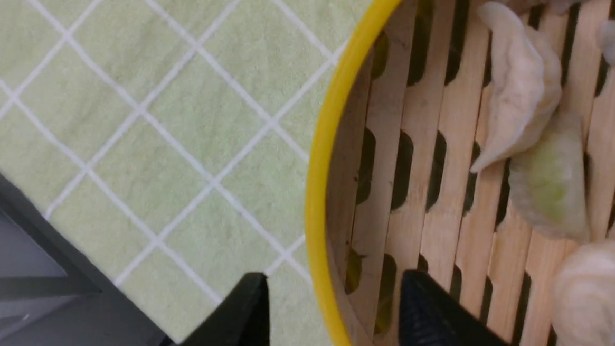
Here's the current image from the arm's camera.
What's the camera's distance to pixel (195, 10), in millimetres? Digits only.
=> 231
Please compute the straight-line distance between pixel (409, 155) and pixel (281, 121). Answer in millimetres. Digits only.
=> 64
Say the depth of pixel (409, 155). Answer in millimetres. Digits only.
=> 207
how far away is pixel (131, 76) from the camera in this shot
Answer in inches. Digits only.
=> 9.4
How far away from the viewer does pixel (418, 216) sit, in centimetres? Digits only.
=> 20.6
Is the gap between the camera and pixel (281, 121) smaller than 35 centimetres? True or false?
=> True.
